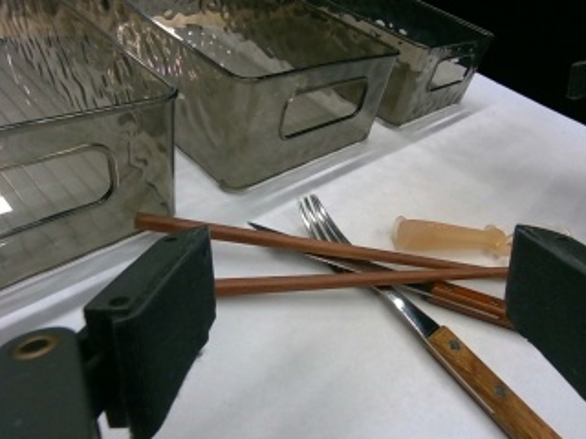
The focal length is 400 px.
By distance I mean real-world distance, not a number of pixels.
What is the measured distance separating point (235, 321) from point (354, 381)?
6.1 centimetres

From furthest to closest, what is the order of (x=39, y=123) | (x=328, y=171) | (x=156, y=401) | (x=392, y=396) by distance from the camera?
(x=328, y=171) > (x=392, y=396) > (x=39, y=123) > (x=156, y=401)

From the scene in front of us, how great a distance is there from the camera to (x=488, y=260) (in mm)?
250

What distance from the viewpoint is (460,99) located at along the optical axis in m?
0.44

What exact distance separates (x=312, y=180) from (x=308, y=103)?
5.3 cm

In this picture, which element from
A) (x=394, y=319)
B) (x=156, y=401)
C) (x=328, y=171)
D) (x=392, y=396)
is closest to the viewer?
(x=156, y=401)

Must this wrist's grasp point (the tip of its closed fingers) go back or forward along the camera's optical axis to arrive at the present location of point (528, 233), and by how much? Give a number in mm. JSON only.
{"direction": "back", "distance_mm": 28}

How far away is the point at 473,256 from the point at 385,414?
0.13 meters

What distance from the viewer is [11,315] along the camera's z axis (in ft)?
0.57

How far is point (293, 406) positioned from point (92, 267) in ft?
0.38

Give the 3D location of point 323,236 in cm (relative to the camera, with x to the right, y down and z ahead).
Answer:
(1.8, 1.0, 23.4)

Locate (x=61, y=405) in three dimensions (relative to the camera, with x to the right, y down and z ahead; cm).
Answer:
(-2.9, 2.3, 5.2)

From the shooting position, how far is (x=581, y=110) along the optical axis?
0.56 metres

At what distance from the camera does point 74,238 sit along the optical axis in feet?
0.62

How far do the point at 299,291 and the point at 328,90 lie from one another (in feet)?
0.48

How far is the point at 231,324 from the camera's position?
0.614 ft

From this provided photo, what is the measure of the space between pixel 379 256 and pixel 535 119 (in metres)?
0.38

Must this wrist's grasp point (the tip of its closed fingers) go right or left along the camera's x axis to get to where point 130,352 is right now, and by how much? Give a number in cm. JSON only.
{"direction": "left", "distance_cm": 4.6}

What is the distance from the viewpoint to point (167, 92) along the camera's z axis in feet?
0.61

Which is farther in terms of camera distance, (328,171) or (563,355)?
(328,171)

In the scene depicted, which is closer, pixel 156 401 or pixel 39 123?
pixel 156 401

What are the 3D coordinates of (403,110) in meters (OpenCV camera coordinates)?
(0.101, -0.099, 0.353)

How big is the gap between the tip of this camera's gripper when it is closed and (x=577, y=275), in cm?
5.4

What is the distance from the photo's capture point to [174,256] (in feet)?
0.27

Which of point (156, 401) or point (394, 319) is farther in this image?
point (394, 319)

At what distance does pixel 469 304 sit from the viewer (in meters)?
0.21

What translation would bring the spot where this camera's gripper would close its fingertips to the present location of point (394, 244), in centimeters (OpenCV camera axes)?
(4.4, 0.8, 13.4)
